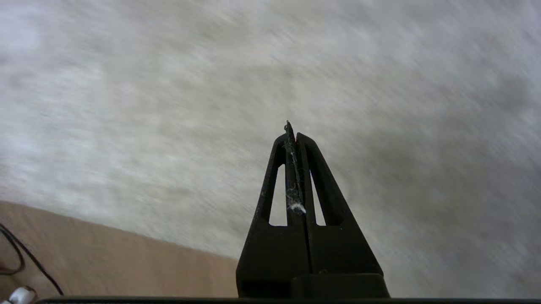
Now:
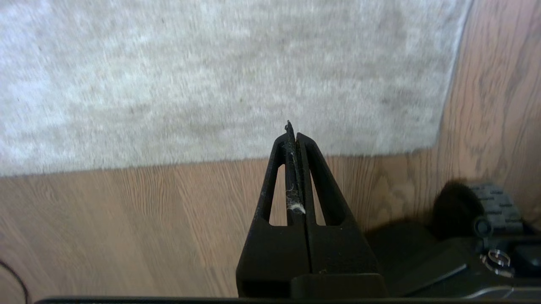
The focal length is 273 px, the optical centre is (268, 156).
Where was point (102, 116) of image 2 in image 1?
[135, 187]
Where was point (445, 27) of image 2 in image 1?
out of view
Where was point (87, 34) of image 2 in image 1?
[125, 105]
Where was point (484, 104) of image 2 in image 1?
out of view
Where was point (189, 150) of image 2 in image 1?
[222, 244]
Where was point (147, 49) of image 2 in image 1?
[188, 133]
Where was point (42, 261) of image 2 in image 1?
[74, 287]
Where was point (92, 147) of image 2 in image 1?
[123, 211]
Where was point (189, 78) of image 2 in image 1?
[233, 174]
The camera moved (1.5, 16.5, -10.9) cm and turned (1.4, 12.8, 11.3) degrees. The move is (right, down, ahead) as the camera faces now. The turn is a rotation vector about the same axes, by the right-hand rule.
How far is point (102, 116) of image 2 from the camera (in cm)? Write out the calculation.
Match in image 1: (135, 187)
Lens distortion: small
Corrected for the turn = (135, 187) rotated by (-1.4, -12.8, -11.3) degrees = (60, 235)
Shift in y = 235 - 116 = 119 px
Pixels from centre = 235 - 156 = 79 px
Depth = (focal length * move down - pixels from centre * move ahead) / shift = (273 * 16.5 - 79 * (-10.9)) / 119 = (4504.5 - (-861.1)) / 119 = 5365.6 / 119 = 45.1 cm
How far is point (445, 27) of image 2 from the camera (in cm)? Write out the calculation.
Match in image 1: out of view, so can't triangulate
Estimated depth ~ 38.6 cm
